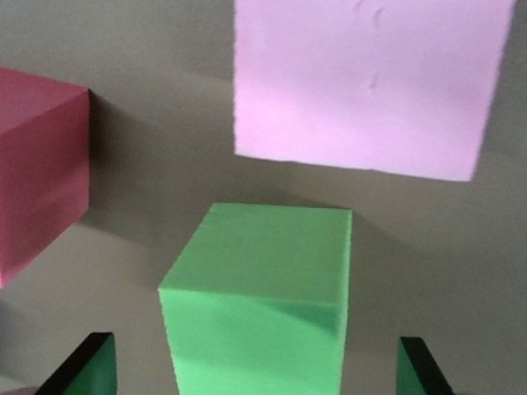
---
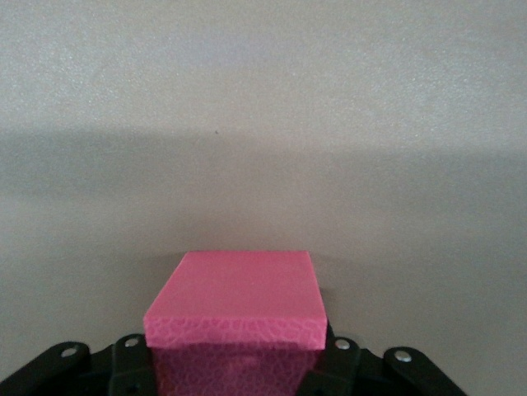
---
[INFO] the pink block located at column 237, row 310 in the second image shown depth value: 11.1 centimetres.
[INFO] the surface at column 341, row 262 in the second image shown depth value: 15.7 centimetres.
